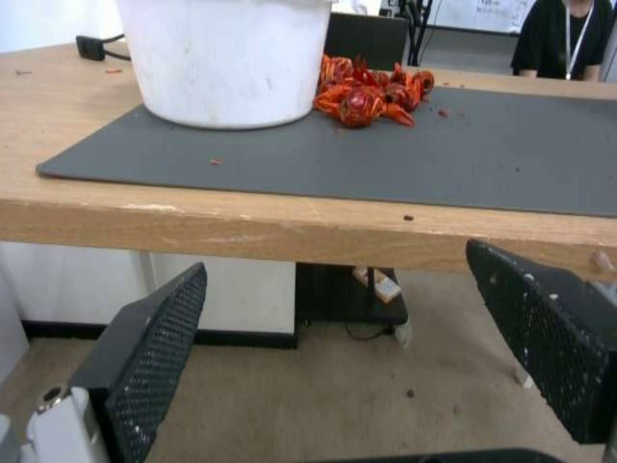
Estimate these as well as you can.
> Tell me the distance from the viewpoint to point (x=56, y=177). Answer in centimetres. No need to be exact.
Somewhere near 21cm.
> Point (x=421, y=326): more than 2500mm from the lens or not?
no
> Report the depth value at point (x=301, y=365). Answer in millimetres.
1126mm.
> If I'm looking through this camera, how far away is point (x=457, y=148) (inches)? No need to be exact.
The camera is 11in from point (x=457, y=148).
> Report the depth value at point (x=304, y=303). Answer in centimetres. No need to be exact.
I'd estimate 125cm.
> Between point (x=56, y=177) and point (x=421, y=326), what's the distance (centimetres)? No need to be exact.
I get 130cm.
